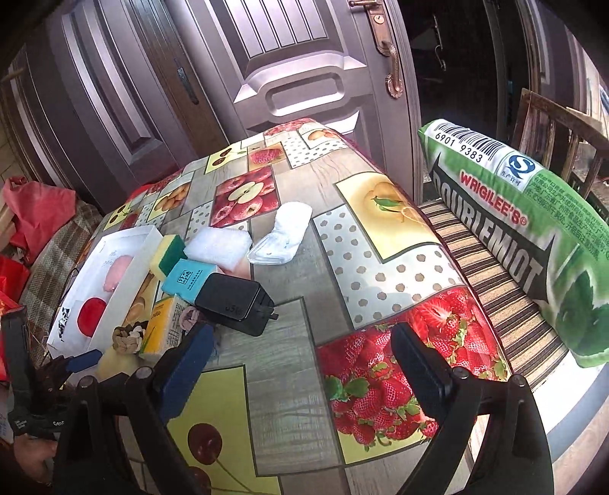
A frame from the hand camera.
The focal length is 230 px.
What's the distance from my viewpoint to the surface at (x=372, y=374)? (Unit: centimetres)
15.7cm
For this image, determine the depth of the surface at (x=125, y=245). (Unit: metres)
0.401m
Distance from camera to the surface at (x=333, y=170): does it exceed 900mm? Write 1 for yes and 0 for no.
0
